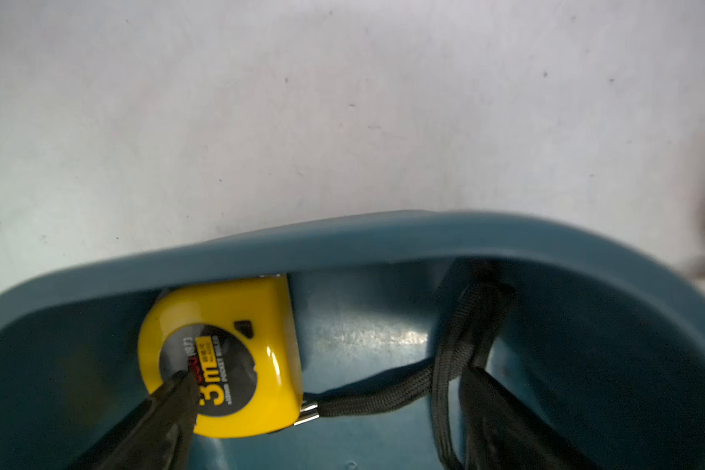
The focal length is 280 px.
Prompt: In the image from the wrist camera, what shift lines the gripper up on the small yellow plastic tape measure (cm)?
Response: 3.1 cm to the left, then 1.9 cm up

